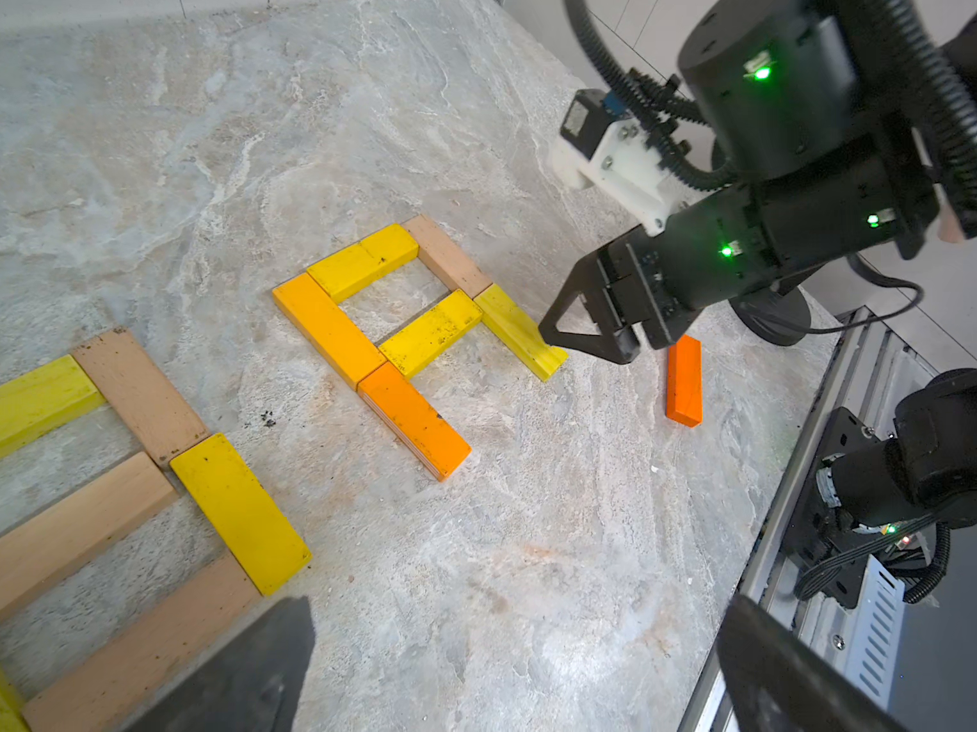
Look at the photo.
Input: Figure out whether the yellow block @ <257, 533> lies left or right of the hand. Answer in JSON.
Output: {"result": "left"}
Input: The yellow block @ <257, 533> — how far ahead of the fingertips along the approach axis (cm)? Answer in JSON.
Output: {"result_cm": 11.1}
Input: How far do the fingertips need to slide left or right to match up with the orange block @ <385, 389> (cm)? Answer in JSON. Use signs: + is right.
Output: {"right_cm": -9.0}
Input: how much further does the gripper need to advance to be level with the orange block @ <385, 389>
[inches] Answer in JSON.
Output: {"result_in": 7.8}
